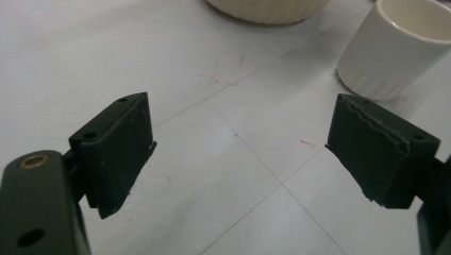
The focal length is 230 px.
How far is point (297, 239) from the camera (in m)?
0.145
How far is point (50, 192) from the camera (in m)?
0.055
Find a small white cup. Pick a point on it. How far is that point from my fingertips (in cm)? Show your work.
Where the fingertips would meet: at (235, 117), depth: about 10.8 cm
Small white cup: at (397, 45), depth: about 16.4 cm
Forward = object depth - fingertip depth = 16.4 - 10.8 = 5.6 cm
Right of the fingertips: about 11.9 cm
Down from the fingertips: about -5.5 cm
Distance = sqrt(forward^2 + right^2 + down^2) = sqrt(5.6^2 + 11.9^2 + (-5.5)^2) = 14.3 cm
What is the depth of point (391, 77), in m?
0.182
